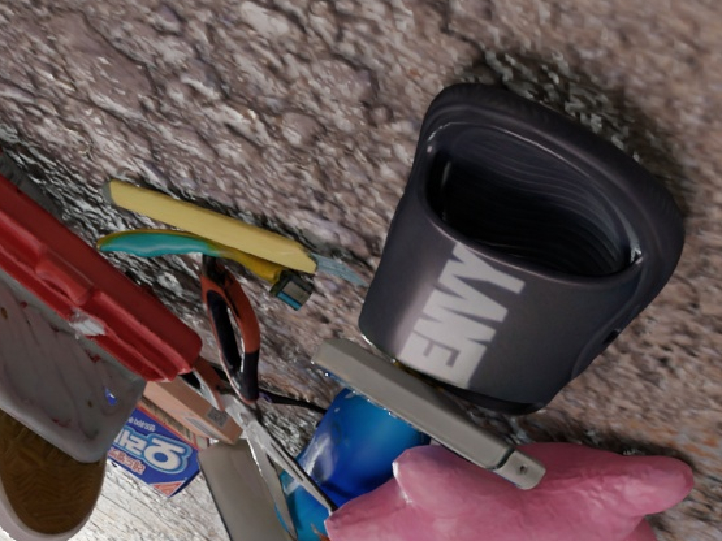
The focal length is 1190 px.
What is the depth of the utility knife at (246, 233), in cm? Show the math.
Edges: (104, 188), (363, 280)
Real span across the line of sight: about 15.2 cm
Span in pixels = sqrt((363 - 104)^2 + (280 - 188)^2) = 275 px
Distance = focal length * real span / span in pixels = 1190 * 15.2 / 275 = 65.8 cm
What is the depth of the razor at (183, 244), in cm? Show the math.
Edges: (113, 233), (313, 292)
Real span across the line of sight: about 12.0 cm
Span in pixels = sqrt((313 - 113)^2 + (292 - 233)^2) = 209 px
Distance = focal length * real span / span in pixels = 1190 * 12.0 / 209 = 68.3 cm
